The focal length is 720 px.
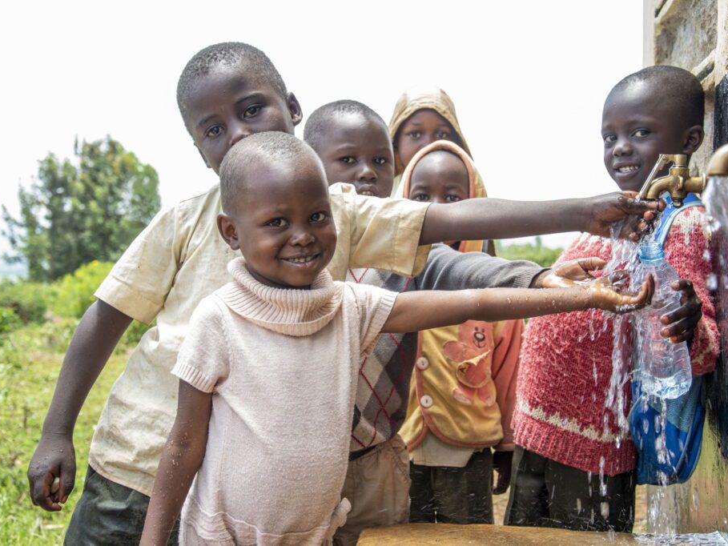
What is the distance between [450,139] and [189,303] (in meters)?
1.88

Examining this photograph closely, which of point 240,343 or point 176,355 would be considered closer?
point 240,343

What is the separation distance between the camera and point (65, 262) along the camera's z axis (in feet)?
90.5

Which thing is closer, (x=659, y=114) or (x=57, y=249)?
(x=659, y=114)

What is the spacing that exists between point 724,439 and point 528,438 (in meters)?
0.53

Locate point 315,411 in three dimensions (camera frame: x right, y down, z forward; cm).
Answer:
(-11, 30, 156)

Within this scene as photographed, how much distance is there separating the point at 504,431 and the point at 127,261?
5.02ft

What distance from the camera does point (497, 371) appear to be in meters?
2.75

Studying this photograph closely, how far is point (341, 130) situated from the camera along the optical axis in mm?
2747

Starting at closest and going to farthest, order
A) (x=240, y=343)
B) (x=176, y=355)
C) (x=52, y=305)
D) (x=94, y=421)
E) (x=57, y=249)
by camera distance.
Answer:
1. (x=240, y=343)
2. (x=176, y=355)
3. (x=94, y=421)
4. (x=52, y=305)
5. (x=57, y=249)

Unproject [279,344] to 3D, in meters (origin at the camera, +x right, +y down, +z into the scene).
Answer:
(-0.18, 0.16, 1.57)

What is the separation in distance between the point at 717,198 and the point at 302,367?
936mm

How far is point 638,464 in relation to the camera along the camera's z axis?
2071 millimetres

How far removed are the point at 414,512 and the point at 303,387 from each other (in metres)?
1.29

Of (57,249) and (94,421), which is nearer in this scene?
(94,421)

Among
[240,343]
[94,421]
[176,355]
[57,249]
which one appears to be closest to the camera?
[240,343]

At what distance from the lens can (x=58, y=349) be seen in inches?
412

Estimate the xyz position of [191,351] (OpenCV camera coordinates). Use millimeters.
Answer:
(-368, 168, 1542)

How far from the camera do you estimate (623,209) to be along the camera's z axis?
1620mm

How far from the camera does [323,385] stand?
1579 millimetres

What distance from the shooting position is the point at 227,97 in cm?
194

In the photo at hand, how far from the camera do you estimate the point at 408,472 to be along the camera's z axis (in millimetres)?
2182

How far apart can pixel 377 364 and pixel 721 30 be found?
136 cm
